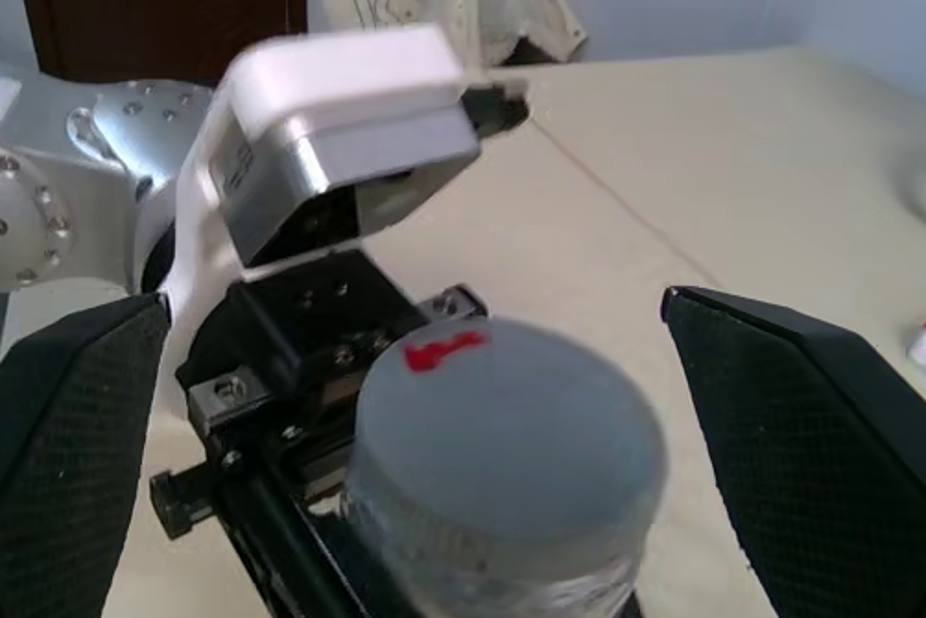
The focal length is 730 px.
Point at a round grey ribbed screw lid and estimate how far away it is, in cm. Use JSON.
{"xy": [454, 497], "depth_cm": 10.1}
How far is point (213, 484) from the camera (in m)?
0.16
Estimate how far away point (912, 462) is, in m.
0.06
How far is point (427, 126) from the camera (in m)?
0.12
